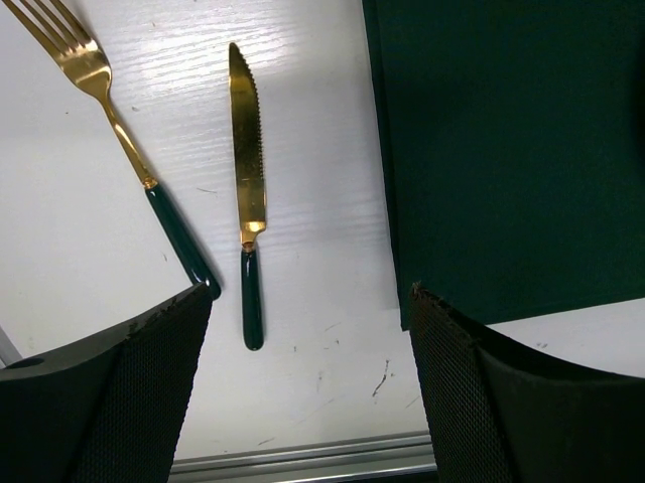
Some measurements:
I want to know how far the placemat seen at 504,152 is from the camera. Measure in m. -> 0.219
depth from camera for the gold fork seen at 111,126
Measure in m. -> 0.213
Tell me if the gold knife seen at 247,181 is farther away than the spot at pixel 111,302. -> No.
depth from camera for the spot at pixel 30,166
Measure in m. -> 0.223
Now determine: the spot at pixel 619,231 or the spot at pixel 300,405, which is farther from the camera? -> spot at pixel 300,405
